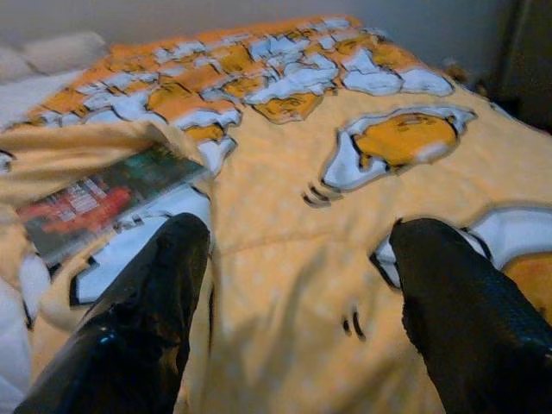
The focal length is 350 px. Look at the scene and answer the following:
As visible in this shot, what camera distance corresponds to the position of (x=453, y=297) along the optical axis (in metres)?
0.072

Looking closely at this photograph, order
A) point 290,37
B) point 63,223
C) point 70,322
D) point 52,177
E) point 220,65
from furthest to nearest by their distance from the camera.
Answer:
1. point 290,37
2. point 220,65
3. point 52,177
4. point 63,223
5. point 70,322

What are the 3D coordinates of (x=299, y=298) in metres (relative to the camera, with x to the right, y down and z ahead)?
(0.023, 0.082, 0.315)

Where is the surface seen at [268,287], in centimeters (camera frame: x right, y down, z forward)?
(-0.5, 7.3, 31.8)

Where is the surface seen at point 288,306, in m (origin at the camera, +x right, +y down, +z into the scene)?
(0.013, 0.087, 0.311)

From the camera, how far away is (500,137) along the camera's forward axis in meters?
0.440

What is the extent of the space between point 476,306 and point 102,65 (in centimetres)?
136.7

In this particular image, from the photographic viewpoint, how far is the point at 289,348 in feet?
1.006

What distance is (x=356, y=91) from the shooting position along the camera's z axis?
0.624 metres

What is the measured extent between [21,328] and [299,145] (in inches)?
14.54

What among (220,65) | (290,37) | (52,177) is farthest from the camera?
(290,37)

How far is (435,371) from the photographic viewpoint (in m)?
0.077

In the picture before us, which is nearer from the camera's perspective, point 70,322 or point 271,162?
point 70,322

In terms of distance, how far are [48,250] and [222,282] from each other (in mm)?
181

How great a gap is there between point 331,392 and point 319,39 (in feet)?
3.141

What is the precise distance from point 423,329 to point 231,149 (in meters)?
0.446

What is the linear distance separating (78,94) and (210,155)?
2.117ft

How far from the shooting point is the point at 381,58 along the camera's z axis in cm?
77.4

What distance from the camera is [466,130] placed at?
17.94 inches

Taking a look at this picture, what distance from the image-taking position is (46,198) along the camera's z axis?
0.433 metres

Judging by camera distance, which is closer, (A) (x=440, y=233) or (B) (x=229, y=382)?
(A) (x=440, y=233)

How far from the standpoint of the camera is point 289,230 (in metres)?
0.357

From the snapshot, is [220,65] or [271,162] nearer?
[271,162]
